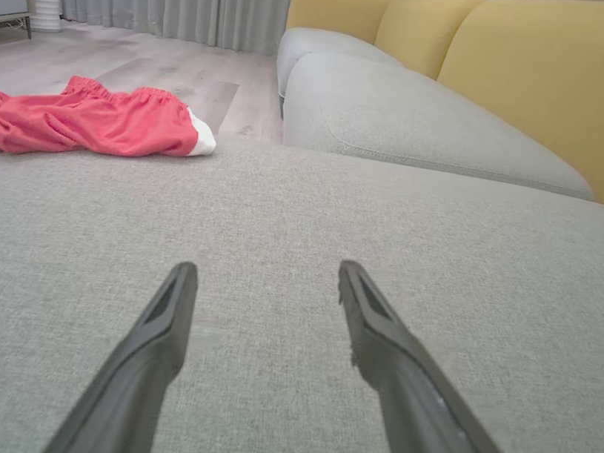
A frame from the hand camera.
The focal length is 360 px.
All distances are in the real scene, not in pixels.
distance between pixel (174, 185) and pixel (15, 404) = 19.3 cm
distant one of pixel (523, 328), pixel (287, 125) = pixel (287, 125)
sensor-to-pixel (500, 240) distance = 32.4 cm
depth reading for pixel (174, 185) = 29.4 cm
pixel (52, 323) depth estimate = 16.7 cm
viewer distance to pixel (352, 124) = 70.0 cm
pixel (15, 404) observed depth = 13.6 cm
